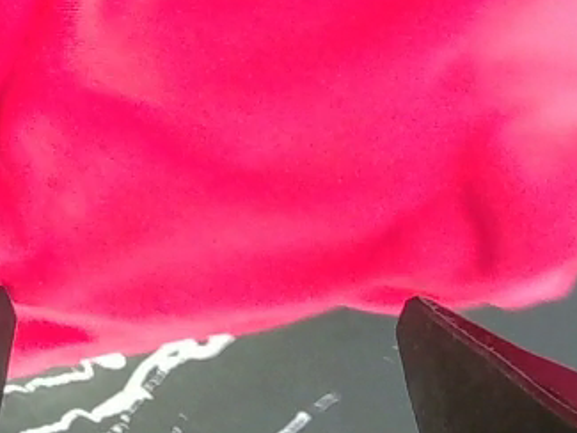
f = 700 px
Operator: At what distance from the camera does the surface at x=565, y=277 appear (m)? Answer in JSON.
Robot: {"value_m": 0.213}
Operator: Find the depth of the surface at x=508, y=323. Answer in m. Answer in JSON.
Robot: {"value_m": 0.216}
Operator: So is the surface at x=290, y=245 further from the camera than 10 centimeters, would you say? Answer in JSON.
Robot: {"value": true}
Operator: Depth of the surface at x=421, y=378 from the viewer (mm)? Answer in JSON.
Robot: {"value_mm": 137}
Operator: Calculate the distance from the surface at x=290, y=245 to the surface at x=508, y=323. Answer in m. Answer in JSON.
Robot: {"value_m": 0.091}
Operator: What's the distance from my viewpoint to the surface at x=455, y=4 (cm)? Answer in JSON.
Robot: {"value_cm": 15.3}
